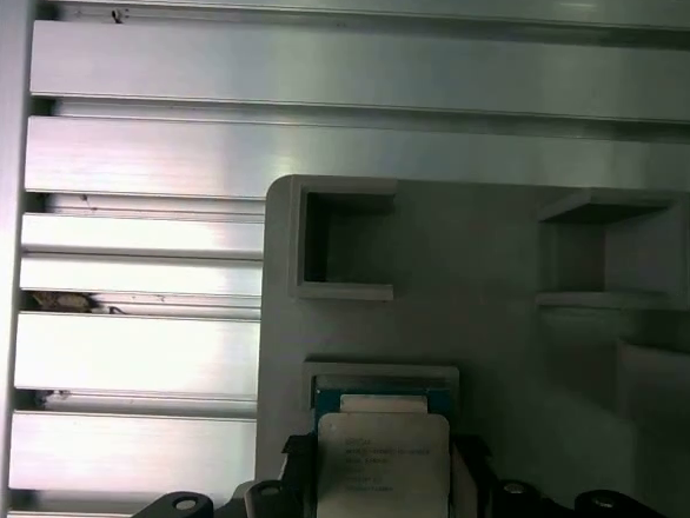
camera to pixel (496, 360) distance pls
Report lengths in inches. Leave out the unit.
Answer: 7.1
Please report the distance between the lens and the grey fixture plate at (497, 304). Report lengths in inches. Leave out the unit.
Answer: 7.1
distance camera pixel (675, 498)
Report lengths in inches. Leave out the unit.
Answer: 6.9
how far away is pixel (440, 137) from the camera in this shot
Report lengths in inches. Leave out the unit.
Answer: 7.5
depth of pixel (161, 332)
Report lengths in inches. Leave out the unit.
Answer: 7.4
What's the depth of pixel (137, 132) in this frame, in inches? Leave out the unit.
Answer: 7.6
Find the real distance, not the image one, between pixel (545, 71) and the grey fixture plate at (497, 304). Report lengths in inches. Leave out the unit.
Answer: 3.9
